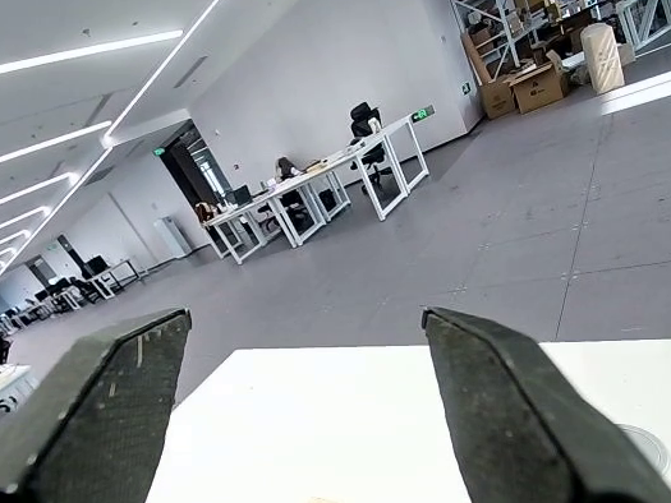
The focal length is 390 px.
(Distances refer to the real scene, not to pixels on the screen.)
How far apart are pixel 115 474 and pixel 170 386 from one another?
24 millimetres

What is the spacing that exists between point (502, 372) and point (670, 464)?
29.9 centimetres

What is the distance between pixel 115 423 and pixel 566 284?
5.860 feet

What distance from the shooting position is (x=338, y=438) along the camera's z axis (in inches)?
16.22

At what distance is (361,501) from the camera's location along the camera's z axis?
33.2 centimetres

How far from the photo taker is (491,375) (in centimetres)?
6.8

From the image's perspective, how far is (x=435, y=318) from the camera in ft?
0.312

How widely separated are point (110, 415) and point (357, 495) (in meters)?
0.346

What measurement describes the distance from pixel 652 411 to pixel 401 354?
9.71 inches

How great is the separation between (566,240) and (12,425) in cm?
207.9

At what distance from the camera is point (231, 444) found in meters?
0.491

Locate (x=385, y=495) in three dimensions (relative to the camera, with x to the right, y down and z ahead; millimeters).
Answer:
(45, 216, 326)

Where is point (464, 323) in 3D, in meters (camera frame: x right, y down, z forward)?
(0.027, 0.015, 0.081)

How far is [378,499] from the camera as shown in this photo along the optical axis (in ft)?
1.068

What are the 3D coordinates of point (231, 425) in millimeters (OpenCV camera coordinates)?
(-149, 251, 528)

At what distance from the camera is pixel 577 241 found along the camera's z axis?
1783 millimetres

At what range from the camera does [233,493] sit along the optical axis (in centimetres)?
41.0

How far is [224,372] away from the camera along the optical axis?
68.7 cm
